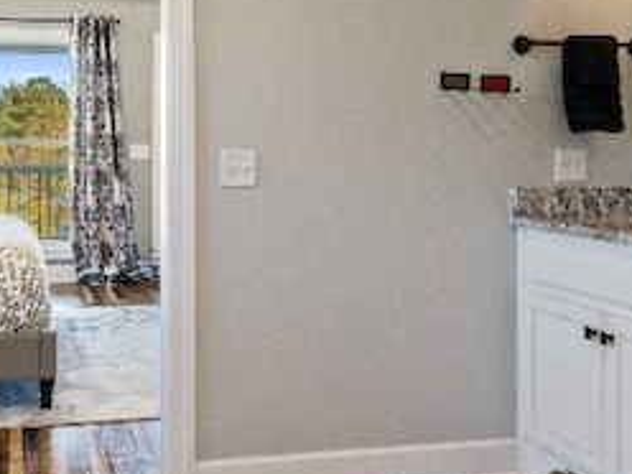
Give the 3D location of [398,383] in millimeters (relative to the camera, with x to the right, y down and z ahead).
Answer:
(267, 501, 2942)

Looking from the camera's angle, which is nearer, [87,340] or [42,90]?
[87,340]

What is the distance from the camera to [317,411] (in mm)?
2838

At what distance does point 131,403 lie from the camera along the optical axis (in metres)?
3.75

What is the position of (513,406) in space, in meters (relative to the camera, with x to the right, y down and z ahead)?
(0.67, 0.59, 3.10)

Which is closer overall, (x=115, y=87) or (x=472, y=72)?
(x=472, y=72)

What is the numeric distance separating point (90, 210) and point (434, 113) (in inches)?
183

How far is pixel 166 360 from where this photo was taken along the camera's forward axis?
2.66m

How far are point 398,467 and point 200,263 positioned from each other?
998mm

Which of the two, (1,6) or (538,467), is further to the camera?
(1,6)

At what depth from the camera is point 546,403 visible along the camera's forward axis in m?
2.91

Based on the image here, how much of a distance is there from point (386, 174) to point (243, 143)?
1.69 ft

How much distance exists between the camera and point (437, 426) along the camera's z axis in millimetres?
3002

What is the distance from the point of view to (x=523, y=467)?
3072mm

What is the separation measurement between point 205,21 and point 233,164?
1.55ft

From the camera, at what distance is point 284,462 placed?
9.17 feet

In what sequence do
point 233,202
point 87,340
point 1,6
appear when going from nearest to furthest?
point 233,202, point 87,340, point 1,6

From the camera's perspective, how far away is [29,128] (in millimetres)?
6955

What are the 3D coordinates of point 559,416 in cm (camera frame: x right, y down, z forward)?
(76, 57, 284)

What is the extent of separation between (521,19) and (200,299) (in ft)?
4.90

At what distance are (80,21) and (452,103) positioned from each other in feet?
15.7

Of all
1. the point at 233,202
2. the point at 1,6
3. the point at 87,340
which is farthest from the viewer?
the point at 1,6

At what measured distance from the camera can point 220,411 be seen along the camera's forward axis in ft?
8.91
